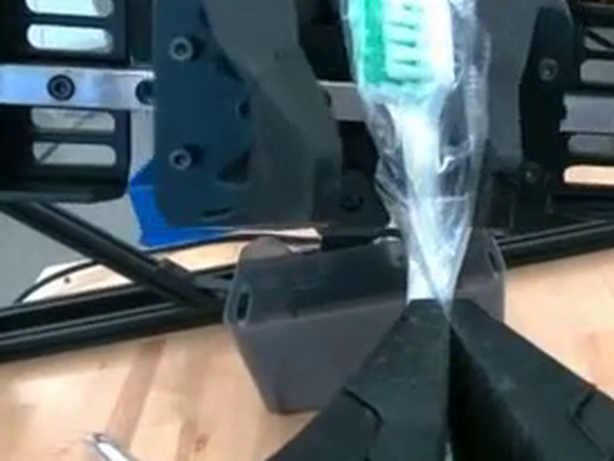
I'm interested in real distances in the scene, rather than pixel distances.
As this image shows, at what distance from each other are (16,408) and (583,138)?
1.807 ft

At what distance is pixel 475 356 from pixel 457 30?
51 millimetres

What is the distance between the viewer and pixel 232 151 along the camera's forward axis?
167 mm

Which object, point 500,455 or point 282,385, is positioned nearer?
point 500,455

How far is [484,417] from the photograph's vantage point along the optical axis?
0.08 meters

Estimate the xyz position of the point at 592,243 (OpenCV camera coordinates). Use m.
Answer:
(0.253, 0.012, 0.621)

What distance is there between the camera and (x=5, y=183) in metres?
0.19

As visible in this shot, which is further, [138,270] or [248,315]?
[138,270]

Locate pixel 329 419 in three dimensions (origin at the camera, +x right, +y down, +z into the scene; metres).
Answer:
(0.002, 0.018, 0.068)

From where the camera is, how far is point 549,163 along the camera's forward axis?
18.9 cm

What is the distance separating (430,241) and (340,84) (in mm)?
74

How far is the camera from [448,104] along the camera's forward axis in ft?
0.35

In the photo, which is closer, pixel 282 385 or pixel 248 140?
pixel 248 140

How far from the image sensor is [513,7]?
0.547 feet

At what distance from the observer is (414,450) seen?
0.06 meters

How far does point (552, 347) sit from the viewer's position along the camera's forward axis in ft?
1.71

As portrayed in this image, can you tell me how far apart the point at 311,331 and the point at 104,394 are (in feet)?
0.70

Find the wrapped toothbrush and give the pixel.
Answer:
[403,66]
